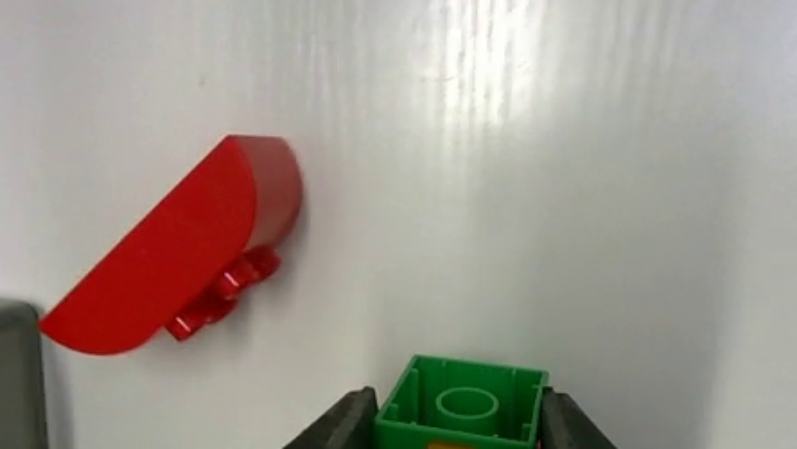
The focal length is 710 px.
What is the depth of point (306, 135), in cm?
17.1
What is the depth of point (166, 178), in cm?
17.6
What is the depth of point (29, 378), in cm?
18.3
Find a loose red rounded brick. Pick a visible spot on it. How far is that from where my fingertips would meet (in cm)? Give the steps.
Where the fingertips would meet: pixel (457, 410), depth ~ 14.9 cm
Loose red rounded brick: pixel (178, 268), depth ~ 15.0 cm
Ahead = object depth - fingertip depth = 15.0 - 14.9 = 0.1 cm
Right of the fingertips ~ -6.0 cm
Down from the fingertips ~ -3.0 cm
Distance = sqrt(ahead**2 + right**2 + down**2) = sqrt(0.1**2 + (-6.0)**2 + (-3.0)**2) = 6.7 cm
